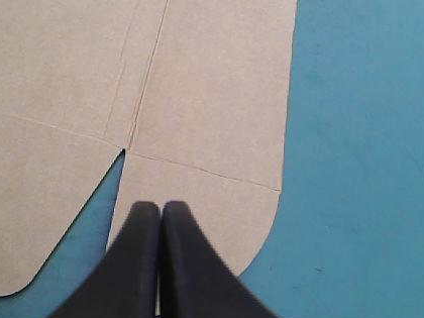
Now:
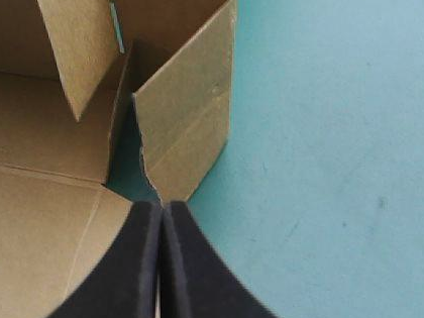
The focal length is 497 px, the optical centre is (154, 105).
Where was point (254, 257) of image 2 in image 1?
[119, 28]
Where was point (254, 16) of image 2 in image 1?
out of view
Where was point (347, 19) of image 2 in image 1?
out of view
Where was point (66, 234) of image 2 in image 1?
out of view
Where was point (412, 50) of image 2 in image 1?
out of view
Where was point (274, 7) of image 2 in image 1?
out of view
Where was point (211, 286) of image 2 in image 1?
on the gripper
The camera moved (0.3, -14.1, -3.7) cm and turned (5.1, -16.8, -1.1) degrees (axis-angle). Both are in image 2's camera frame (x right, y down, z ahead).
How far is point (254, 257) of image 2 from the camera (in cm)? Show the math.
Same point in image 1: (119, 28)
Lens distortion: small
With the camera's turn undone = (119, 28) rotated by (-5.1, 16.8, 1.1) degrees = (267, 73)
Shift in y = 73 - 257 = -184 px
Pixels from centre = 73 - 105 = -32 px
Depth = (focal length · move down - pixels from centre · move ahead) / shift = (497 · (-14.1) - (-32) · (-3.7)) / (-184) = (-7007.7 - 118.4) / (-184) = -7126.1 / (-184) = 38.7 cm
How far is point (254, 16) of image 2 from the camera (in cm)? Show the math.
Same point in image 1: out of view, so can't triangulate
Depth ≈ 52.8 cm
